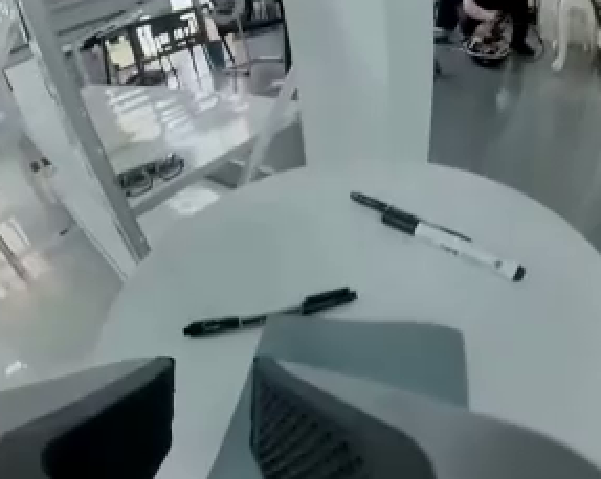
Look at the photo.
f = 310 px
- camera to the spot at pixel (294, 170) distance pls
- Roughly 451 mm.
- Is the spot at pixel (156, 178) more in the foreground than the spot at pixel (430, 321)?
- No
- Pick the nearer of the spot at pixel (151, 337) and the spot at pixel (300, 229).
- The spot at pixel (151, 337) is closest.
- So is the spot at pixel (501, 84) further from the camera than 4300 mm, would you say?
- No
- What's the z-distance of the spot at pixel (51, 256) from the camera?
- Depth: 1444 mm.
